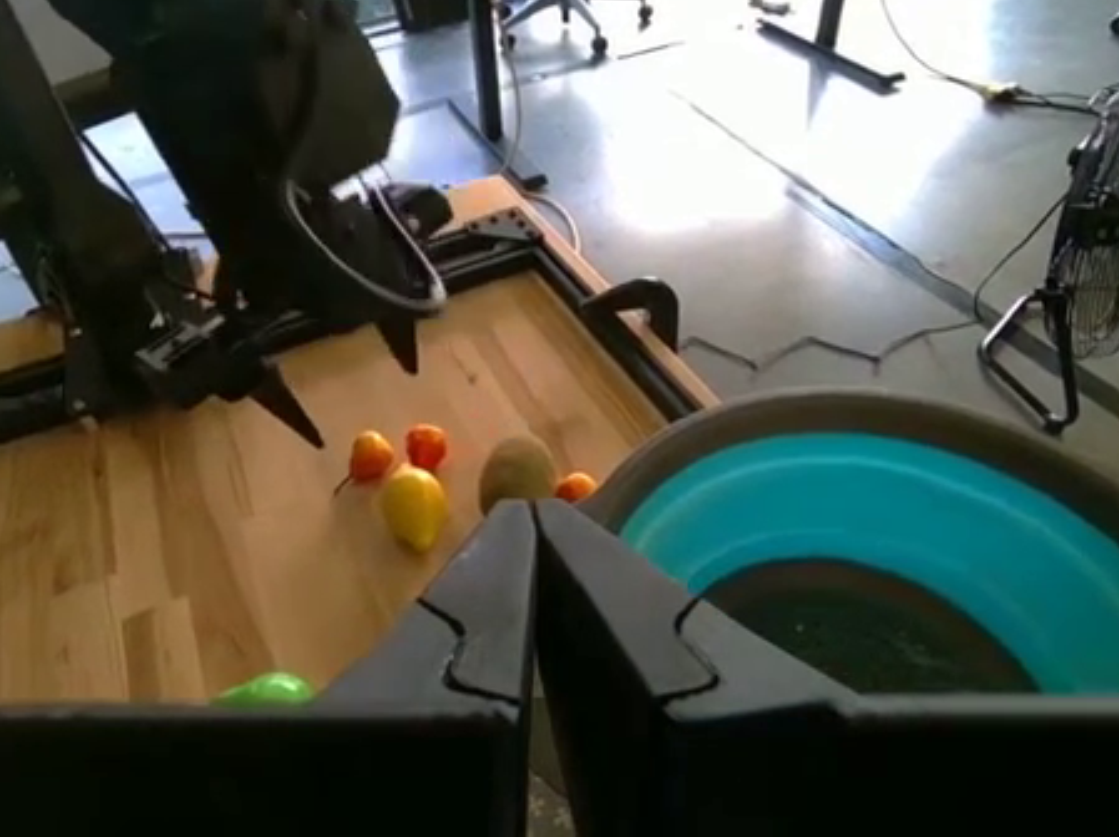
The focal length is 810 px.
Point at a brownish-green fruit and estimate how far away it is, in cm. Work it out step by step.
Location: (517, 472)
Endpoints: (479, 481), (551, 462)
Size in pixels = √((551 − 479)² + (481 − 462)²) = 74 px
Actual size ≈ 4.9 cm
Depth = focal length × actual size / size in pixels = 810 × 4.9 / 74 = 53.6 cm
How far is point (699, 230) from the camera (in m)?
2.33
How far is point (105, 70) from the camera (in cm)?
87.5
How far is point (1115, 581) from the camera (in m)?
0.26
